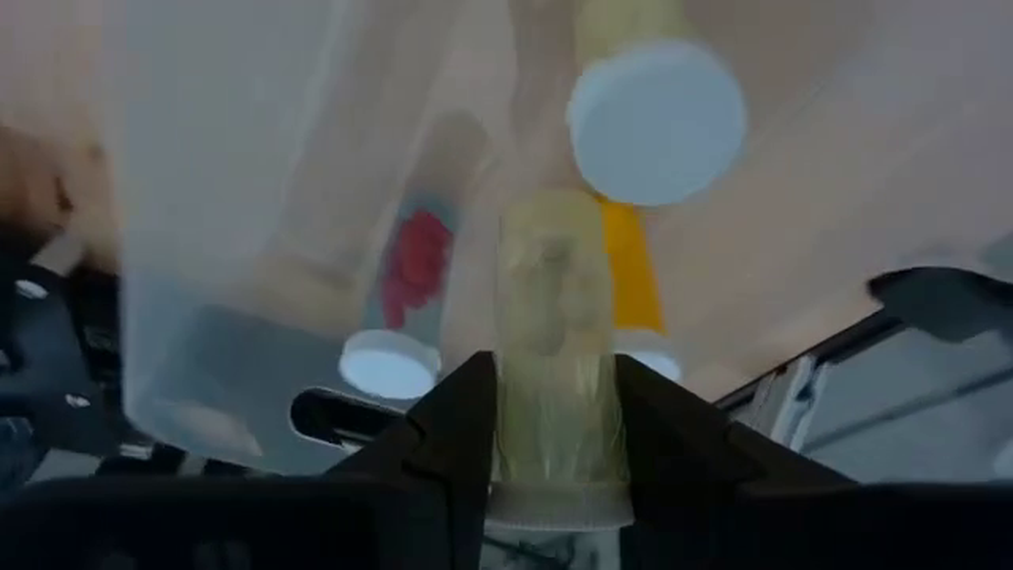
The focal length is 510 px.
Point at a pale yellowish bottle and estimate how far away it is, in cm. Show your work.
Position in the image: (551, 380)
Endpoints: (496, 361), (614, 361)
Size in pixels = 614 - 496 = 118 px
Physical size ≈ 2.2 cm
Distance from the camera = focal length * physical size / size in pixels = 510 * 2.2 / 118 = 9.5 cm
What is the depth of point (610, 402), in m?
0.09
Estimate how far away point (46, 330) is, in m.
0.22
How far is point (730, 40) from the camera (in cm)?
13.7
